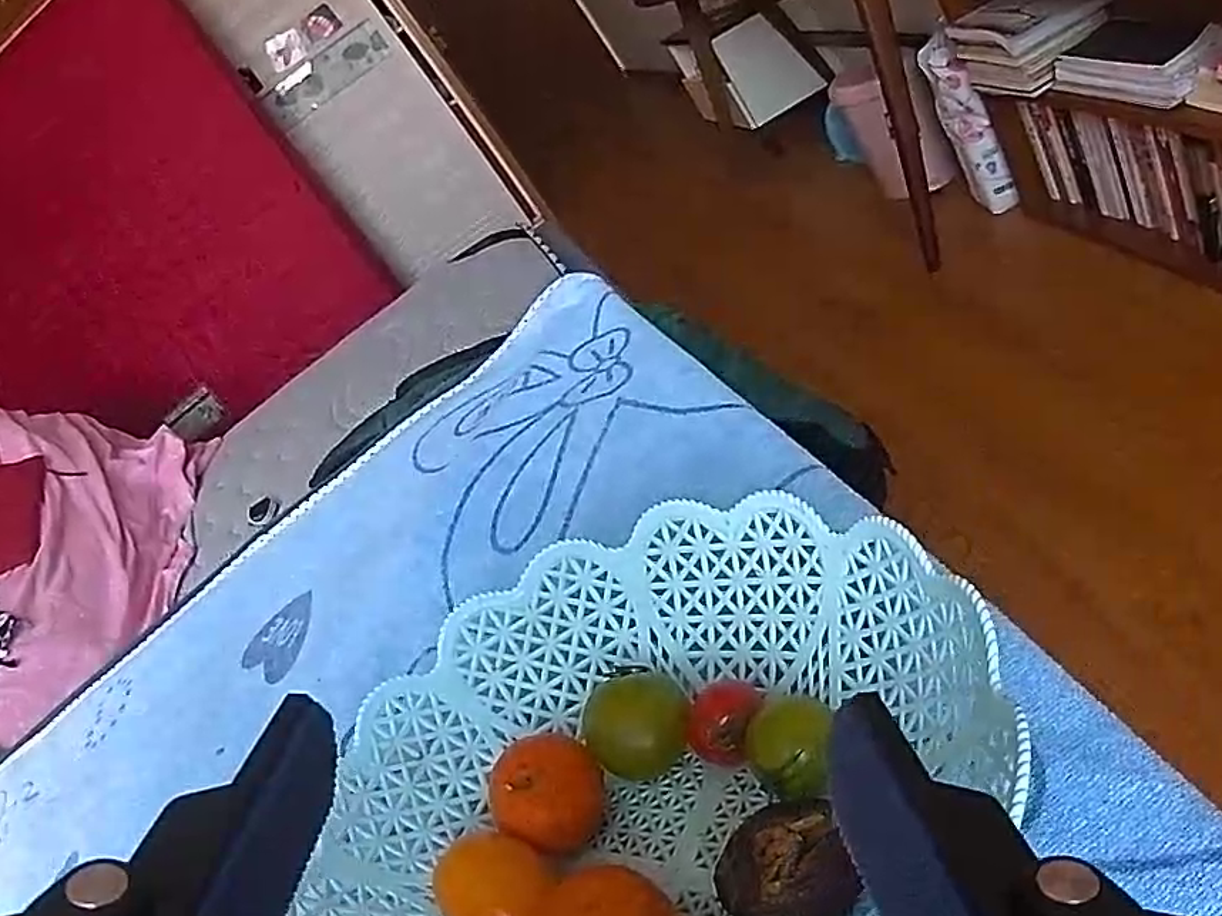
> Wider than 8 centimeters? I mean the round orange fruit seen at <549, 789>.
no
